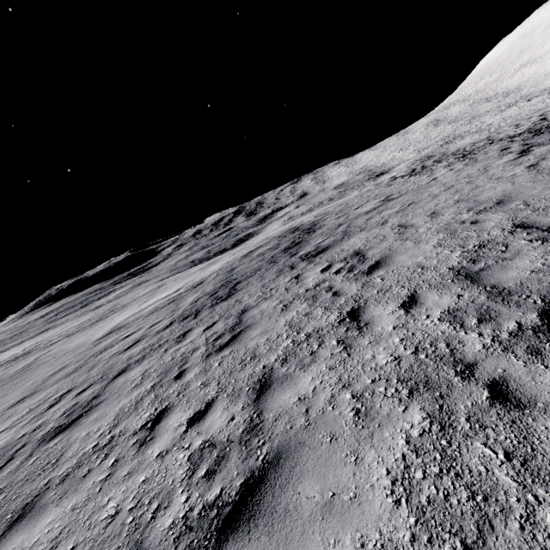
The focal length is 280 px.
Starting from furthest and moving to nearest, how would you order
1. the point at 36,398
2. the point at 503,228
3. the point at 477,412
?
1. the point at 36,398
2. the point at 503,228
3. the point at 477,412

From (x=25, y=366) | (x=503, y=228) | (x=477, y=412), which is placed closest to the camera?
(x=477, y=412)

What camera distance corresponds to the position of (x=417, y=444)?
104 inches

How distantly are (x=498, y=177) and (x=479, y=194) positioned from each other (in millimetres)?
1960

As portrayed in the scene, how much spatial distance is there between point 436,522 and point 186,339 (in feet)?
24.5

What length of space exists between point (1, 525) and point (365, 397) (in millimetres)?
5799

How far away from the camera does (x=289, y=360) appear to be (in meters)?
4.91

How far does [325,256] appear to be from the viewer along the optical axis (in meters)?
10.3

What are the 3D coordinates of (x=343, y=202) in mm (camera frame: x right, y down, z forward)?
(6999, -7439, 28172)

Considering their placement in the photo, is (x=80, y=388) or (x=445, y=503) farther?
(x=80, y=388)

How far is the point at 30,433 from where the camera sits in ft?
22.8

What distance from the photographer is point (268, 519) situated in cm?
260

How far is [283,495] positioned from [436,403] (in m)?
1.86

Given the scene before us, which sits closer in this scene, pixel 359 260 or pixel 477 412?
pixel 477 412

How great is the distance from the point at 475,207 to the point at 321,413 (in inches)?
316

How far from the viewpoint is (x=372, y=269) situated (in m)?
7.15

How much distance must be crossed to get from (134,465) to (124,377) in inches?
164

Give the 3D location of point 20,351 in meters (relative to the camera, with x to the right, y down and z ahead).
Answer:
(-22.41, 6.69, 24.19)

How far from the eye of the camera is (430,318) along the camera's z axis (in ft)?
14.1

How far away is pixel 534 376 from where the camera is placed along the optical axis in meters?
2.77

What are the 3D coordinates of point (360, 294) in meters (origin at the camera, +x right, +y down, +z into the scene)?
(1.90, 0.43, 6.12)

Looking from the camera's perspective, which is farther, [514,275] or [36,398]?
[36,398]

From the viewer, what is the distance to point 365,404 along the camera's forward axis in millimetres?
3334
